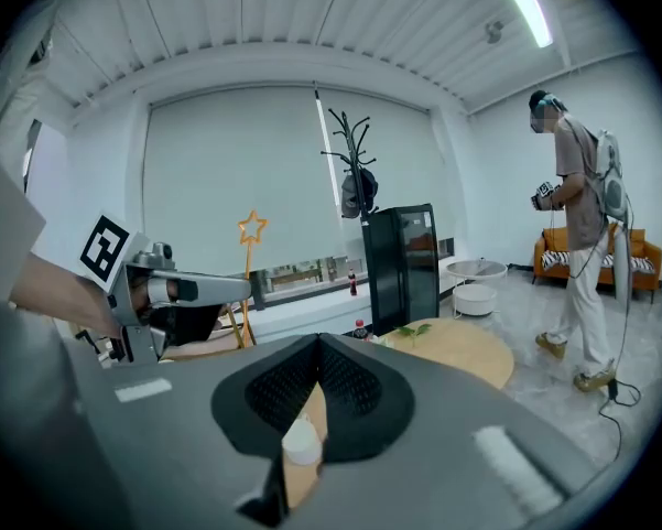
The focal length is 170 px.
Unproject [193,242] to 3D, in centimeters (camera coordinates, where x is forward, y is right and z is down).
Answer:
(109.0, -110.3, -16.1)

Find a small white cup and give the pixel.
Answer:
[301,442]

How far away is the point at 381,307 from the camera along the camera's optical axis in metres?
1.126

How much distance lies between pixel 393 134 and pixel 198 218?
7.120ft

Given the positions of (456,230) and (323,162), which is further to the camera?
(456,230)

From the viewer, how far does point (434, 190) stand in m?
1.824

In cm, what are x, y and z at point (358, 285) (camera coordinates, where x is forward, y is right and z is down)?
(165.6, 27.5, 21.0)

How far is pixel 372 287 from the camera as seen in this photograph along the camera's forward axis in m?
1.076

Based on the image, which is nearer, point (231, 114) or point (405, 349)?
point (405, 349)

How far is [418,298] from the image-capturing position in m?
1.080

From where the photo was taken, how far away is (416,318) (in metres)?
1.094

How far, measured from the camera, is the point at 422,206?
1.040 m

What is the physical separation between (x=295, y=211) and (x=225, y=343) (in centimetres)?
109.1

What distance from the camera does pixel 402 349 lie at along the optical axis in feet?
2.031

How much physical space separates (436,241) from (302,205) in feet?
3.603

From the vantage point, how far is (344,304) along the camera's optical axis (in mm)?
1344

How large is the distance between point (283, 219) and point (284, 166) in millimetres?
463

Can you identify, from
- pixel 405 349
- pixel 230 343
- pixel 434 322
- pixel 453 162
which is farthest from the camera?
pixel 453 162
